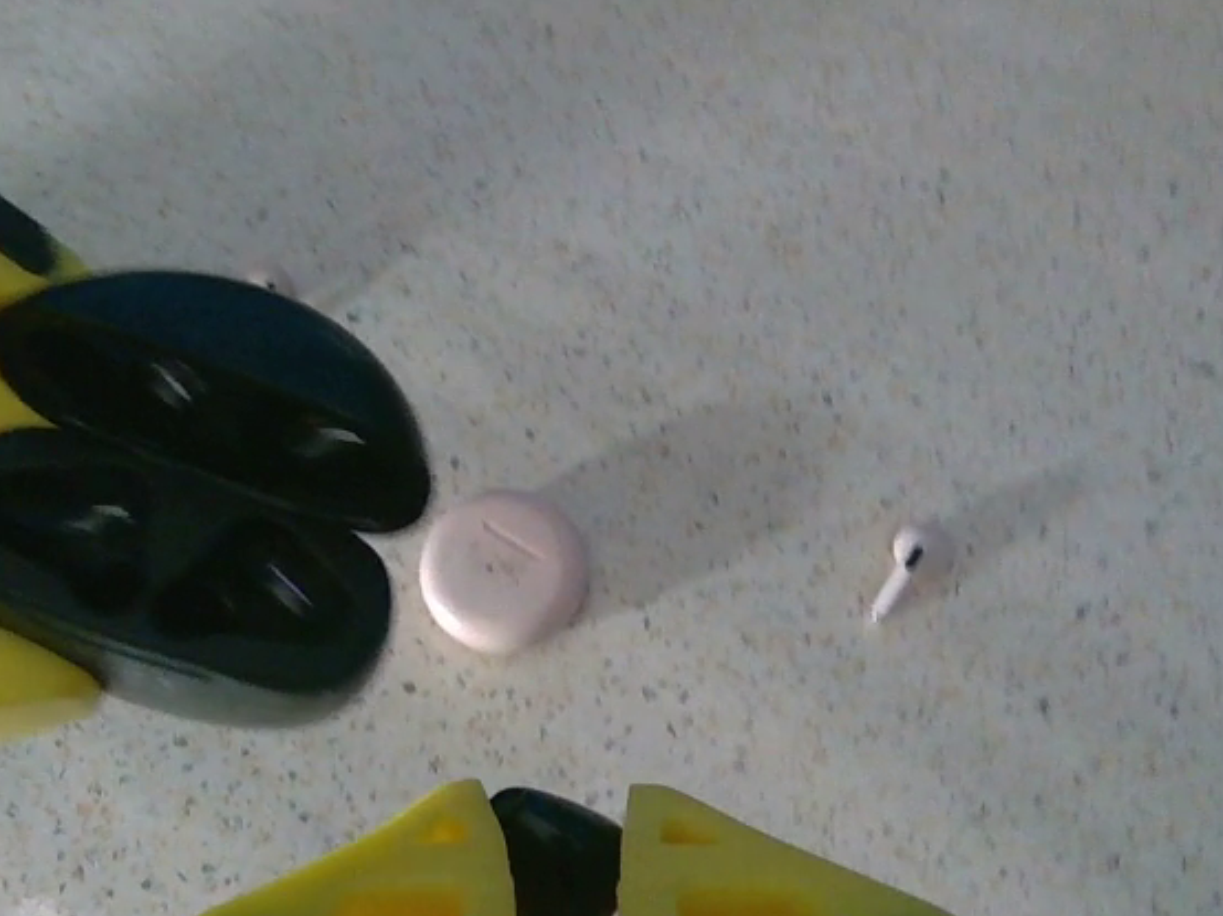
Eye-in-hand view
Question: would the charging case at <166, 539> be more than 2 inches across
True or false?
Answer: false

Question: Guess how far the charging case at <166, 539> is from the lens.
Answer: ~8.9 centimeters

